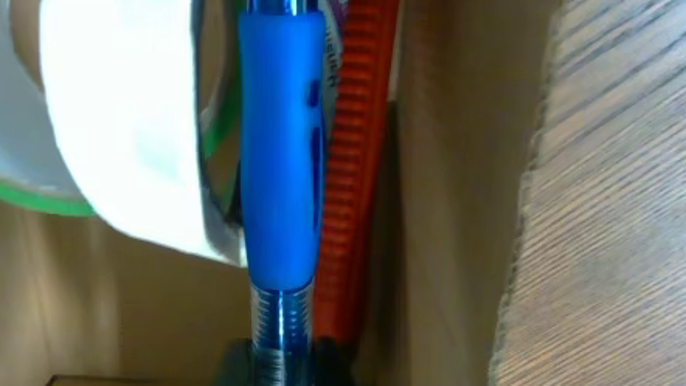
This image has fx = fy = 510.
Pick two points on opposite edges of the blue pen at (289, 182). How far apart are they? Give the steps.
Real span ≈ 1.2 cm
Endpoints: (241, 182), (323, 182)
Span in the image = 323 - 241 = 82 px
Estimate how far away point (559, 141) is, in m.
0.162
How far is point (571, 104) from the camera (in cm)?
15.8
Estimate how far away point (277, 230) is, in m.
0.074
